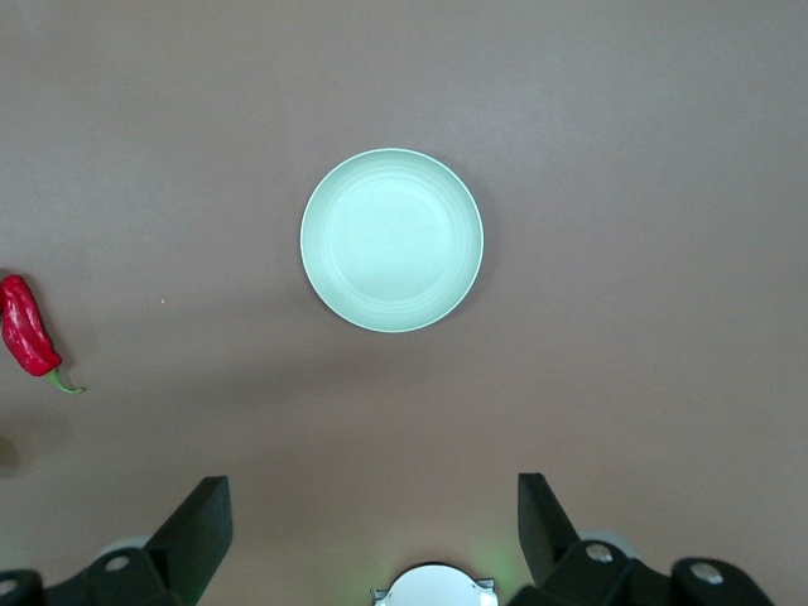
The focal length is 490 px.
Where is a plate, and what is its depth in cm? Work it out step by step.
Location: (392, 230)
Opposite edges: (392, 149), (392, 331)
Span in pixels = 331 - 149 = 182 px
Real span ≈ 22.2 cm
Distance from the camera = focal length · real span / span in pixels = 490 · 22.2 / 182 = 59.8 cm
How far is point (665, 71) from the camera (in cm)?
56.4
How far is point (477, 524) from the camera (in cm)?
69.7
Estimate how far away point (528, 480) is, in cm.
14.3
